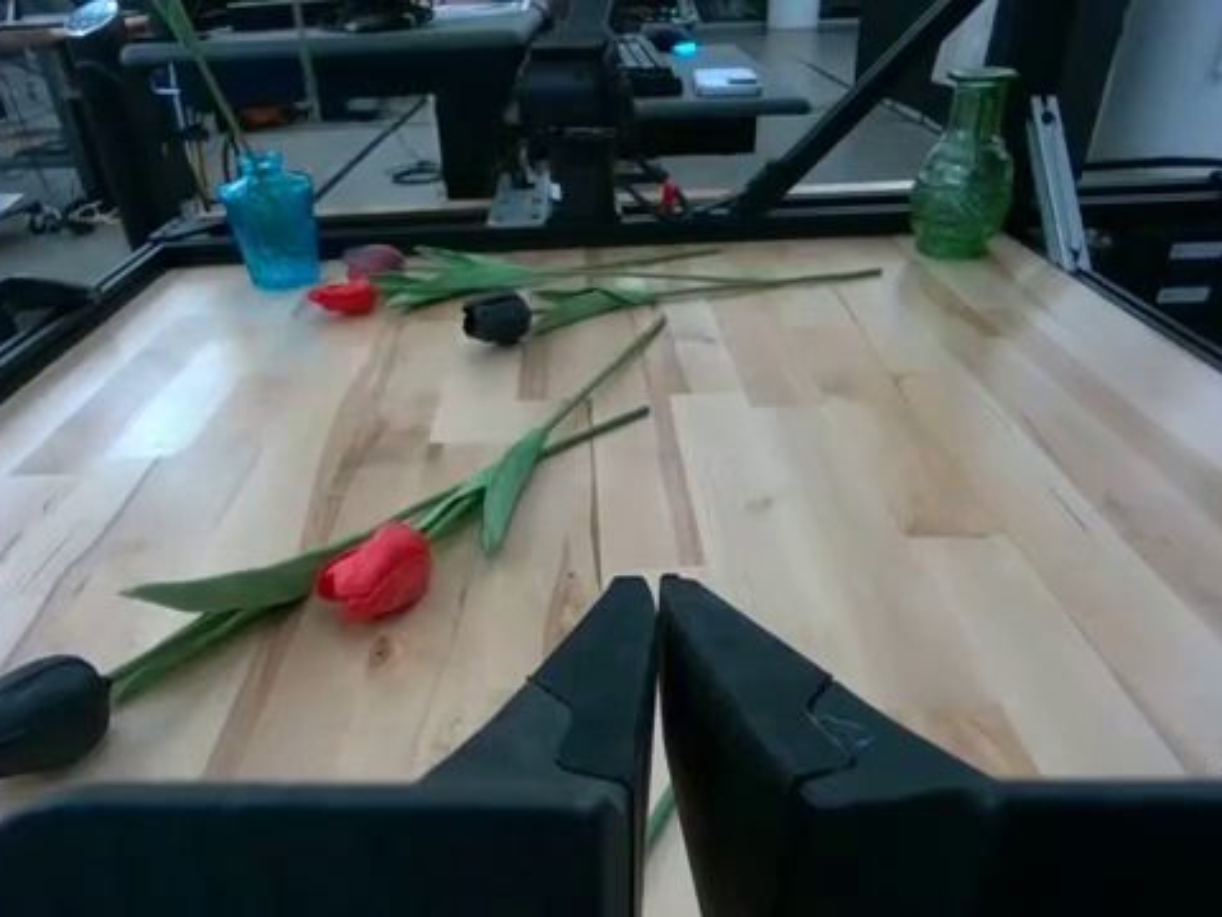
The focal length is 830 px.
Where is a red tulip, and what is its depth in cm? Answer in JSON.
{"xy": [378, 574], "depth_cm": 31.5}
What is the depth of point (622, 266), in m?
0.672
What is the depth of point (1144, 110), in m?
2.820
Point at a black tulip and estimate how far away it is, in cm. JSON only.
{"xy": [31, 722], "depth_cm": 25.4}
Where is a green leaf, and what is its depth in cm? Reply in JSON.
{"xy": [512, 472], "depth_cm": 40.0}
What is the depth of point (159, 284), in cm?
68.1
